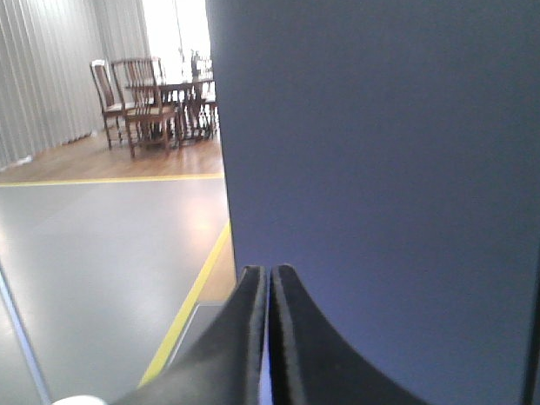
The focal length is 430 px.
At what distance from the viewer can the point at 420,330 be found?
572 mm

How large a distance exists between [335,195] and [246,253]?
0.137 metres

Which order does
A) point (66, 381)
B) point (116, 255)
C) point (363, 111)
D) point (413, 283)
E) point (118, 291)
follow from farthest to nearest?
point (116, 255) → point (118, 291) → point (66, 381) → point (413, 283) → point (363, 111)

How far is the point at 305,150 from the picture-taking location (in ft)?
1.643

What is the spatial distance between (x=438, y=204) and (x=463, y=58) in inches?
6.50

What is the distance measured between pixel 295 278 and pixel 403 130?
1.352 ft

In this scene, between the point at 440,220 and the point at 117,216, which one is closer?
the point at 440,220

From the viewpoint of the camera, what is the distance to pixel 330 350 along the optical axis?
7.6 cm

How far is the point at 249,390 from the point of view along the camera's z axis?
0.063 metres

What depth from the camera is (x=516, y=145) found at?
469mm

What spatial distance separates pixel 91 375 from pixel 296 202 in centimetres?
138.1

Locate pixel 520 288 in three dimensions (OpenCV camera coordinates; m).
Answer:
(0.309, 0.107, 0.536)

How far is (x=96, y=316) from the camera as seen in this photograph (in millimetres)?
1912

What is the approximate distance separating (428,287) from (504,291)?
0.092 metres

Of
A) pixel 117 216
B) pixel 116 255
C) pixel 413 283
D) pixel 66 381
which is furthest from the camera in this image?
pixel 117 216

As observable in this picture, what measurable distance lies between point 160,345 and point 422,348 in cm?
131.4

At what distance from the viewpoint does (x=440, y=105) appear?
46.4cm

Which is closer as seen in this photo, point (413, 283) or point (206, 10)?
point (206, 10)

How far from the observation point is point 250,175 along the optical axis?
519 millimetres

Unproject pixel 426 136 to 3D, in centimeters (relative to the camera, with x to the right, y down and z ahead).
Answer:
(17.5, -7.4, 47.8)

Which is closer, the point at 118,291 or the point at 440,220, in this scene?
the point at 440,220

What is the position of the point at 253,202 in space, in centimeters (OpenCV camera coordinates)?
(-2.0, 0.0, 53.0)

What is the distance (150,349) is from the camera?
65.34 inches
